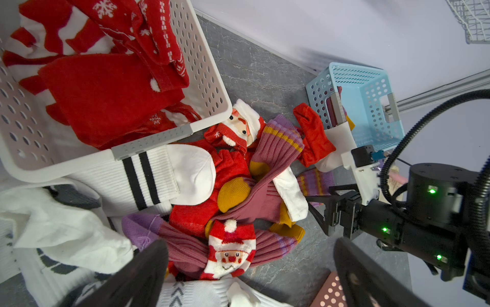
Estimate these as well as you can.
* **in-plane offset from the gripper's centerline to the white snowflake located at <157, 122>:** 12.6 cm to the left and 1.3 cm up
* **camera range to the white snowflake located at <157, 122>:** 24.1 cm
* **tool tip to the white basket located at <43, 152>:** 23.0 cm
* **the Santa sock located at <232, 238> side-to-side offset relative to the gripper:** 2.2 cm to the left
* **the Santa sock located at <232, 238> forward offset from the jaw tips along the gripper's pointing direction:** 11.5 cm
